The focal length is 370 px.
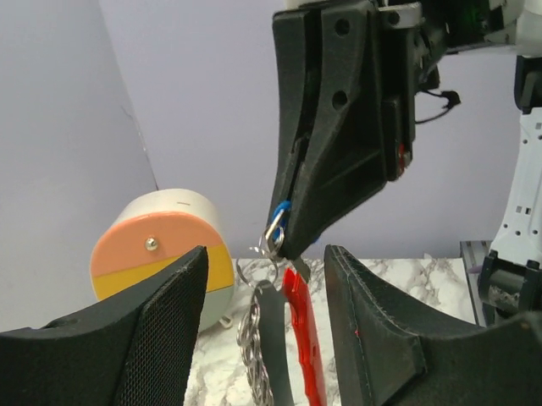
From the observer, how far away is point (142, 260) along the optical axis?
0.603m

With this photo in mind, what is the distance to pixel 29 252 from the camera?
2.238ft

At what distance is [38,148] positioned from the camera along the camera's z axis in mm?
709

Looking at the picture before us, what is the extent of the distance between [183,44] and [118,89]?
205mm

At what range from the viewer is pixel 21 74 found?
688 millimetres

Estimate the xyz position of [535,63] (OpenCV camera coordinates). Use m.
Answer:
(0.322, -0.169, 0.432)

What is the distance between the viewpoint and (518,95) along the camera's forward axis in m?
0.454

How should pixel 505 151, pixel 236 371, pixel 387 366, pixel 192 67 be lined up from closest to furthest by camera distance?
pixel 387 366 → pixel 236 371 → pixel 505 151 → pixel 192 67

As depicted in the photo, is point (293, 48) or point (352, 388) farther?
point (293, 48)

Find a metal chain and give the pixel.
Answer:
(252, 342)

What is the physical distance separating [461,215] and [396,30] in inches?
26.70

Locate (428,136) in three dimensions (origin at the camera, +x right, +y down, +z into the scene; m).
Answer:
(0.315, -0.132, 0.720)

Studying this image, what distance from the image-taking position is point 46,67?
0.732m

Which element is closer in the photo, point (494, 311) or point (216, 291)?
point (494, 311)

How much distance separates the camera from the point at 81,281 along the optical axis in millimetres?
779

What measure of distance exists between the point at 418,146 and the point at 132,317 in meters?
0.746

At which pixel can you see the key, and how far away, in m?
[283,210], 0.183 m

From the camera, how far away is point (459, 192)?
74.2 cm

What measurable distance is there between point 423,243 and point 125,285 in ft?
2.021
